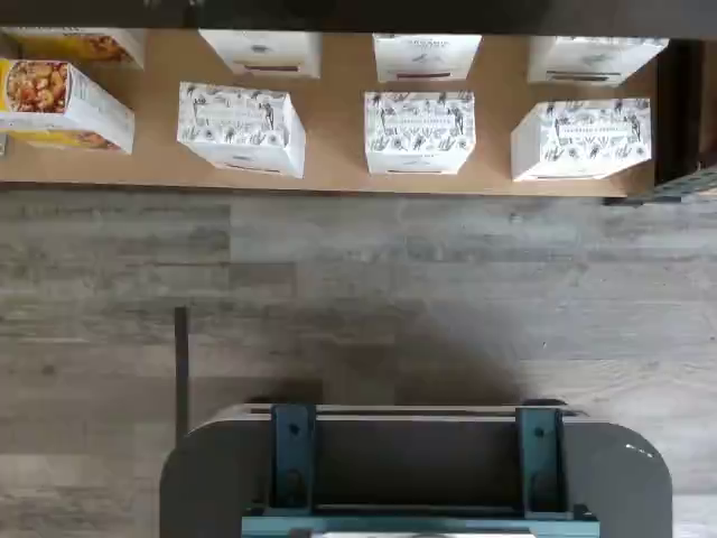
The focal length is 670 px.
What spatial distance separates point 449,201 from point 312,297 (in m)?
0.248

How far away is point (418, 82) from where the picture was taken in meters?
0.906

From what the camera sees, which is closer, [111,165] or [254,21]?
[254,21]

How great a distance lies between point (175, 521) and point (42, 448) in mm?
445

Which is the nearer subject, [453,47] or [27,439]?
[453,47]

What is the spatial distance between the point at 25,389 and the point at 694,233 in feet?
3.298

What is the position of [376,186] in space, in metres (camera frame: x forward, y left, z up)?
(0.921, -0.012, 0.129)

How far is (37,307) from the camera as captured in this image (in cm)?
100.6

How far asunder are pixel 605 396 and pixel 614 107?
1.431ft

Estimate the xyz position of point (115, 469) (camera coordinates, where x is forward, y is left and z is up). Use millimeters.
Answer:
(1010, 374, -278)

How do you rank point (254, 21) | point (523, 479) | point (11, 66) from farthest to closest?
point (11, 66) → point (523, 479) → point (254, 21)

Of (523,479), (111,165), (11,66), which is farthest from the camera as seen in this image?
(111,165)

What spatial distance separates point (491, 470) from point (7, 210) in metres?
0.792

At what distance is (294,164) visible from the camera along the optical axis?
32.90 inches

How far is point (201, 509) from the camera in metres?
0.676

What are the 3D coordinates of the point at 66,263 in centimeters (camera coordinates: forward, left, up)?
(100.4, 44.5, 2.6)

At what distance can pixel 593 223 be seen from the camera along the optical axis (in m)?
0.983

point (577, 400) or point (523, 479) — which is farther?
point (577, 400)

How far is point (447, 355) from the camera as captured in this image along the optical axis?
0.993 metres

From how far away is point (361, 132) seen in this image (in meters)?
0.918

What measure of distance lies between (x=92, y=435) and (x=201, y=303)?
254mm

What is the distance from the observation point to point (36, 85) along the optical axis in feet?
2.428

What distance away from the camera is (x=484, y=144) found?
91.5cm
